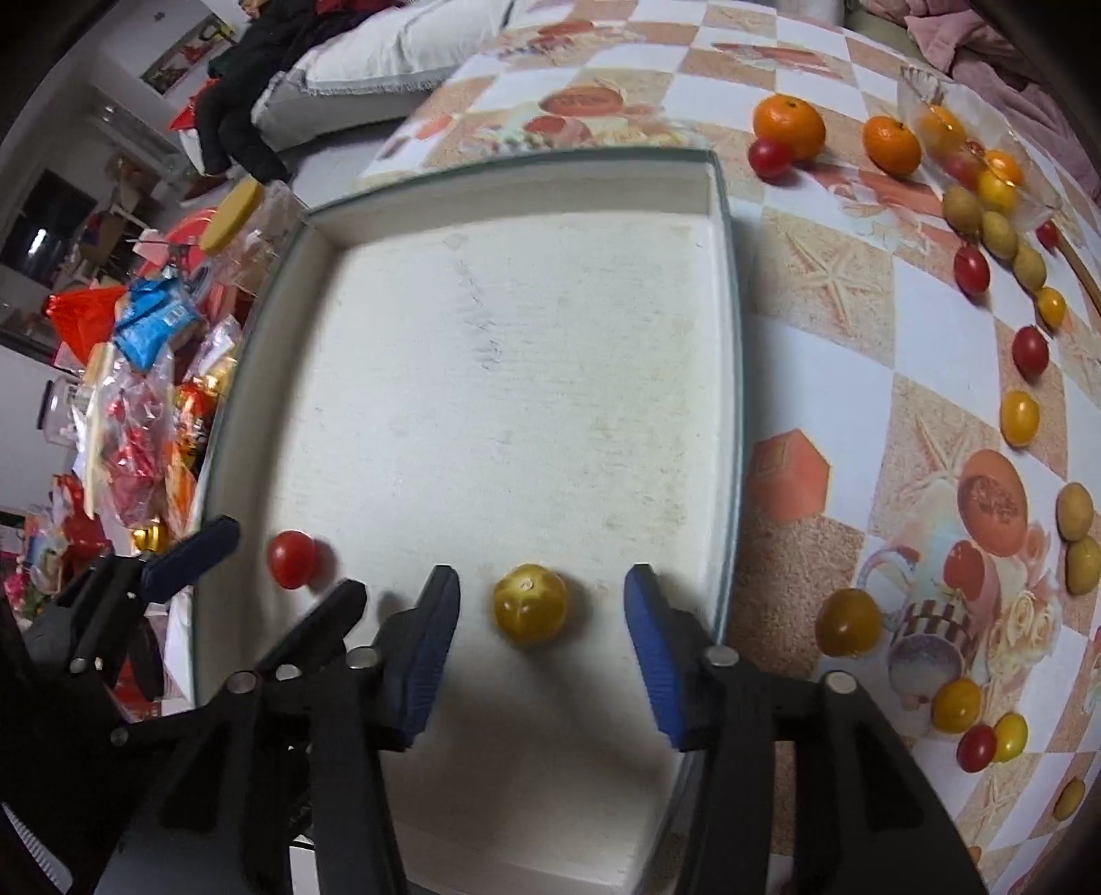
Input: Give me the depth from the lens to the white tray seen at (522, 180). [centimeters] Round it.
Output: 15
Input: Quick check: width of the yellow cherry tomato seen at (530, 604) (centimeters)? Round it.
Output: 2
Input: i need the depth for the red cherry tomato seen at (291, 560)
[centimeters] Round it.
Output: 15
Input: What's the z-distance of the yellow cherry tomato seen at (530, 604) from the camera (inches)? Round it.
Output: 5
